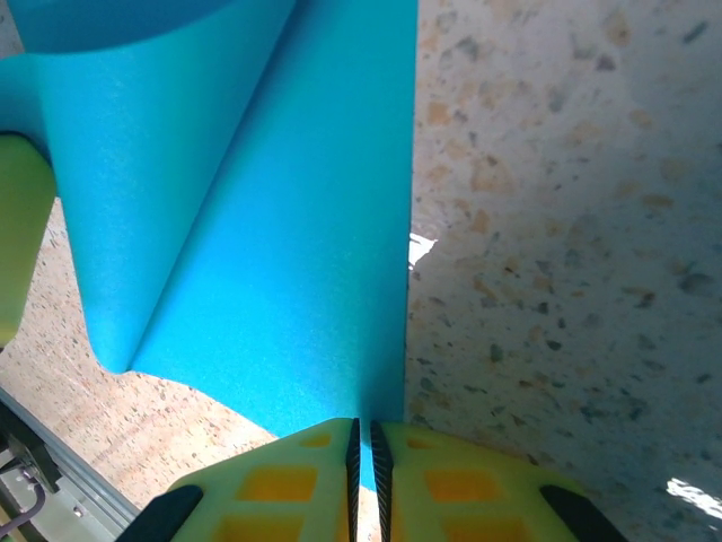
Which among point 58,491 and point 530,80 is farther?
point 58,491

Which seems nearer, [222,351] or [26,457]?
[222,351]

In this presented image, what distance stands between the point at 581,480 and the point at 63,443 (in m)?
0.341

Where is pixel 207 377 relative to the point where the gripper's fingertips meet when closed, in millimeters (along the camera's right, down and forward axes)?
(-46, -6, 32)

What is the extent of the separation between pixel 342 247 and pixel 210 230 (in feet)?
0.112

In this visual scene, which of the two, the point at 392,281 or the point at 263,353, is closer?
the point at 392,281

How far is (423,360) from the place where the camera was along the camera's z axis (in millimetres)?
76

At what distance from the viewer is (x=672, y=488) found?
0.198 feet

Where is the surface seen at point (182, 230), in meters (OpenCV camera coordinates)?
(-0.039, -0.010, 0.096)

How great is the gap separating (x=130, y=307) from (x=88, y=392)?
0.387 feet

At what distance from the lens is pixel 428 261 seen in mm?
66

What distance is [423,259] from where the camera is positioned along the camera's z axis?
66mm

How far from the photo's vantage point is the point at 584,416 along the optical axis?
63 millimetres

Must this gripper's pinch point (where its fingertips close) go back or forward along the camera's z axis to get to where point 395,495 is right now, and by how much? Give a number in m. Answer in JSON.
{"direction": "back", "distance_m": 0.032}

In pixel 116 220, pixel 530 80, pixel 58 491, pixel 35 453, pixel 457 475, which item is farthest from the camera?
pixel 58 491

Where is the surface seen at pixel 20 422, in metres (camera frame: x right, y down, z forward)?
(-0.272, 0.117, 0.348)

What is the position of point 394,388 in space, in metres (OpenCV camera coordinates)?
(0.006, 0.021, 0.082)

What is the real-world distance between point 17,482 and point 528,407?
52.4cm

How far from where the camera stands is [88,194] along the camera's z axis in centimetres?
8.9

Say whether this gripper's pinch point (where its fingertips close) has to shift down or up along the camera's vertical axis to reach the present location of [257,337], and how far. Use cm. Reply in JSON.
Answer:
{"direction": "up", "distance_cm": 2.1}

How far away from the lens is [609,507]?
6.8 cm

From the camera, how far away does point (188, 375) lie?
131 millimetres

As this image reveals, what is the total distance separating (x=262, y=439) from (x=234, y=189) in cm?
7.6

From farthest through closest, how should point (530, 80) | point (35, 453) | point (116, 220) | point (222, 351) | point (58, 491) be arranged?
point (58, 491) → point (35, 453) → point (222, 351) → point (116, 220) → point (530, 80)

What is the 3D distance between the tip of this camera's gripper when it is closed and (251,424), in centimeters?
4.5

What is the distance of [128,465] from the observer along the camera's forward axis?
226 millimetres

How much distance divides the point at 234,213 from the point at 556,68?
0.199ft
